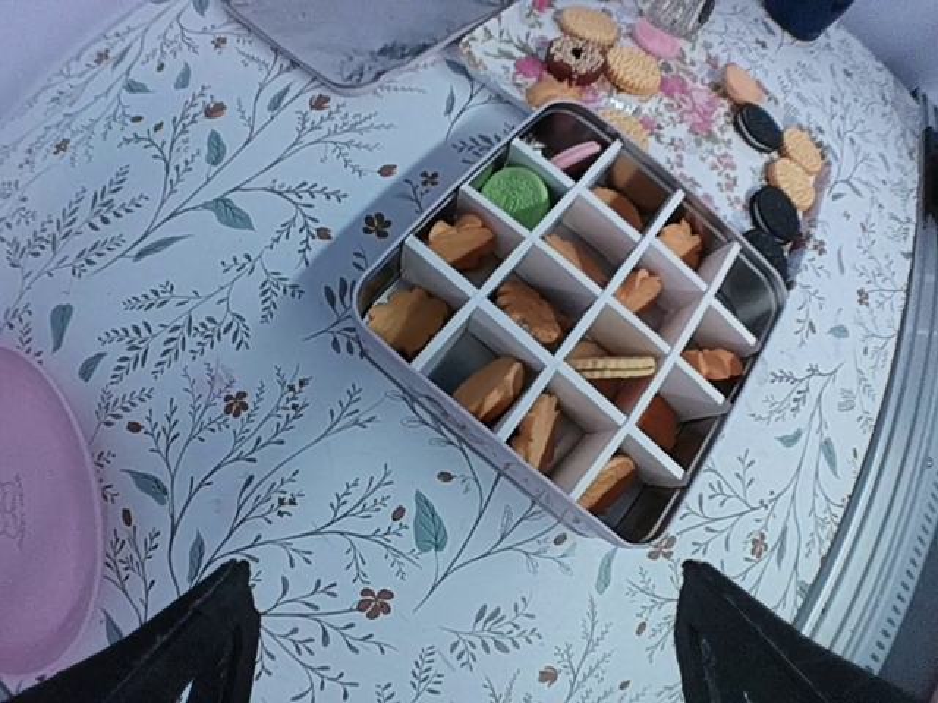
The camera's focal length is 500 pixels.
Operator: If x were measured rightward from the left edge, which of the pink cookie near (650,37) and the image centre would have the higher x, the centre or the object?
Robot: the object
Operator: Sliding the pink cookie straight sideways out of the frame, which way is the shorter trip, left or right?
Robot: right
